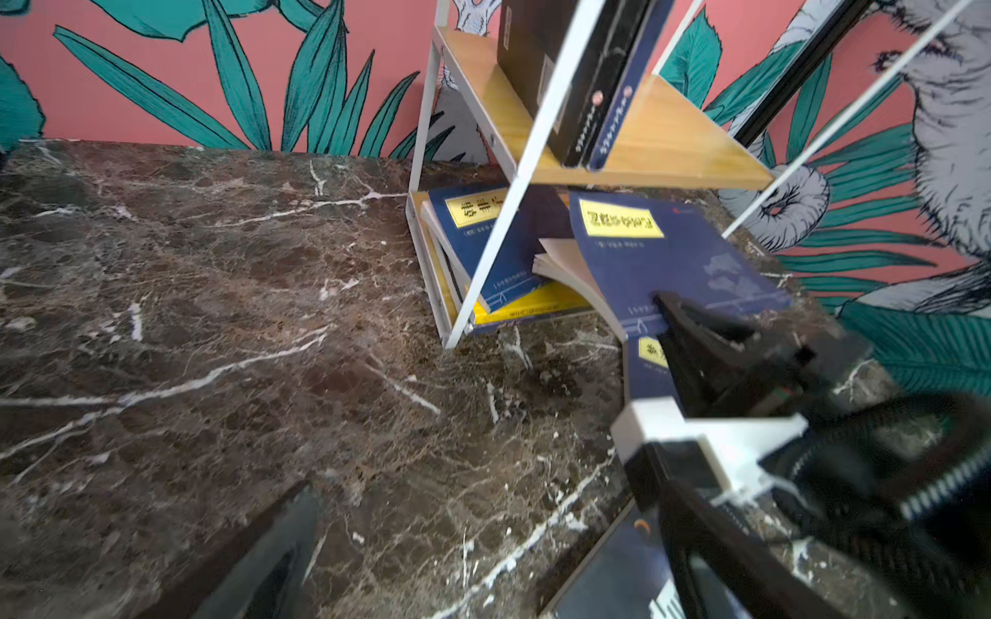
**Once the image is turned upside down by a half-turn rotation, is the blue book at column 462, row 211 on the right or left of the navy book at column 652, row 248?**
right

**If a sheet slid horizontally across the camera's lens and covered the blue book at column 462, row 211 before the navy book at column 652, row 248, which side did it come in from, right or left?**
left

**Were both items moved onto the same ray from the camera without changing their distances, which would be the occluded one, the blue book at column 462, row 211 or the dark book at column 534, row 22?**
the blue book

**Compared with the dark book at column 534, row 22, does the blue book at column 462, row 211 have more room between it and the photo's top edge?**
yes

